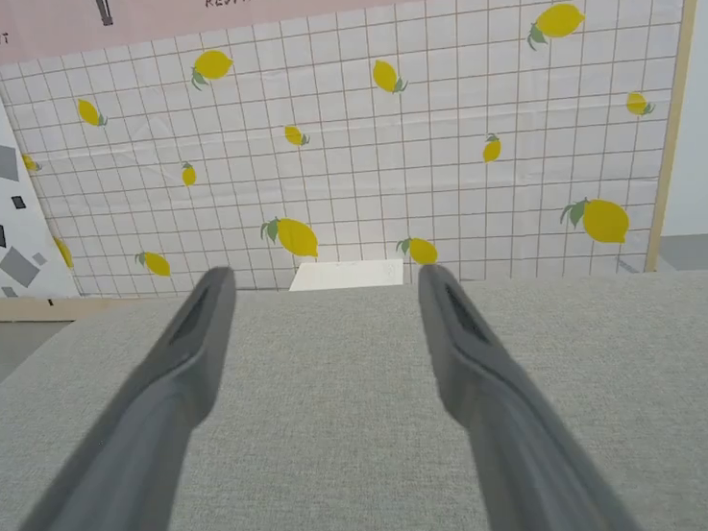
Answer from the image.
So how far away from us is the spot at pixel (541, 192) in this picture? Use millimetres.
914 millimetres
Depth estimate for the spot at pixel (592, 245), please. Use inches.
37.6 inches
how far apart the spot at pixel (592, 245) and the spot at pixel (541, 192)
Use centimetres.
15.4 centimetres
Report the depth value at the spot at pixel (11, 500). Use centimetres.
27.1 centimetres
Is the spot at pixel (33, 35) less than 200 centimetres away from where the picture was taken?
yes
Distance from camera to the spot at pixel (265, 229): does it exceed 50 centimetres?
yes
